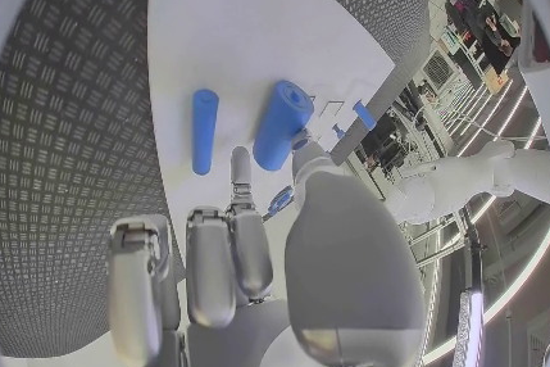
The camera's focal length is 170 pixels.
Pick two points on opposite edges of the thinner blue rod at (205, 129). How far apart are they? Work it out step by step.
Real size ≈ 4.9 cm
Edges: (205, 89), (205, 173)
Size in the image = 173 − 89 = 84 px
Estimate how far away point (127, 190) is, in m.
0.099
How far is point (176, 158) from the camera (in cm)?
11.0
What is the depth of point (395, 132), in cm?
151.6
